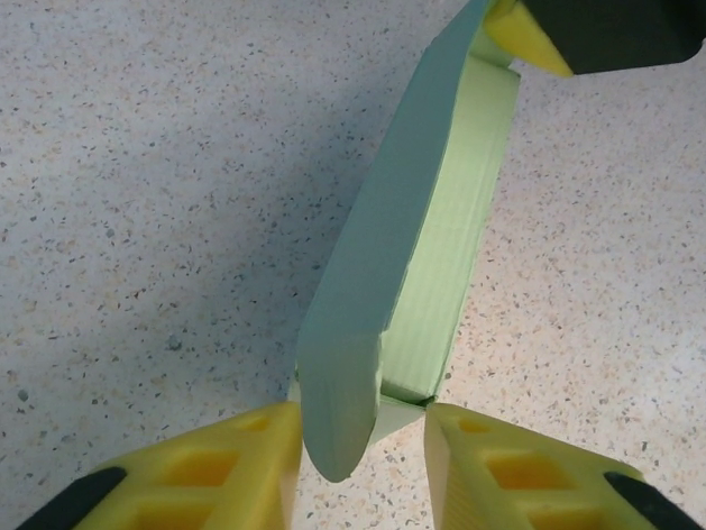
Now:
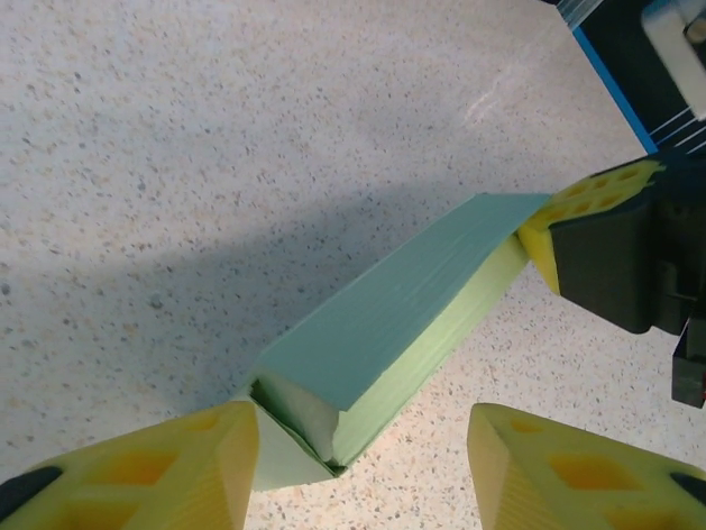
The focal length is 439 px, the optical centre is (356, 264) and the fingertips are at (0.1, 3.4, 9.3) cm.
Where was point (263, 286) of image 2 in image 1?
[275, 280]
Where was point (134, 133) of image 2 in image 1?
[78, 181]
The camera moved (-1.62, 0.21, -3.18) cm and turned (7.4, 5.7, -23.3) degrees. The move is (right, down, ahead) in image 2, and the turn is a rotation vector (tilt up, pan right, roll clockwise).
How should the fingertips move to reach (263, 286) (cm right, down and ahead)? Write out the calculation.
Match in image 1: (275, 280)
Lens distortion: small
Without the rotation = (275, 280) rotated by (-7.4, -5.7, 23.3) degrees = (218, 293)
Shift in x = 218 - 263 = -45 px
Pixels from centre = 218 - 356 = -138 px
Depth = (focal length × move right - pixels from centre × move ahead) / shift = (439 × (-1.62) - (-138) × (-3.18)) / (-45) = (-711.18 - 438.84) / (-45) = -1150.02 / (-45) = 25.6 cm
Right of the camera = (x - centre x) × depth / focal length = (263 - 356) × 25.6 / 439 = -5.4 cm
Down from the camera = (y - centre y) × depth / focal length = (286 - 264) × 25.6 / 439 = 1.3 cm
From the fingertips = (right, down, depth) - fingertips = (-5.4, 1.3, 25.6) - (0.1, 3.4, 9.3) = (-5.5, -2.1, 16.3) cm
Would closing now pinch that exact spot? no
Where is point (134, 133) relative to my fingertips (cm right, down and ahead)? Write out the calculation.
Match in image 1: (78, 181)
Lens distortion: small
Without the rotation = (78, 181) rotated by (-7.4, -5.7, 23.3) degrees = (72, 119)
Shift in x = 72 - 134 = -62 px
Pixels from centre = 72 - 356 = -284 px
Depth = (focal length × move right - pixels from centre × move ahead) / shift = (439 × (-1.62) - (-284) × (-3.18)) / (-62) = (-711.18 - 903.12) / (-62) = -1614.3 / (-62) = 26.0 cm
Right of the camera ≈ -13.4 cm
Down from the camera ≈ -7.9 cm
From the fingertips = (right, down, depth) - fingertips = (-13.4, -7.9, 26.0) - (0.1, 3.4, 9.3) = (-13.5, -11.3, 16.7) cm
Would closing now pinch that exact spot? no
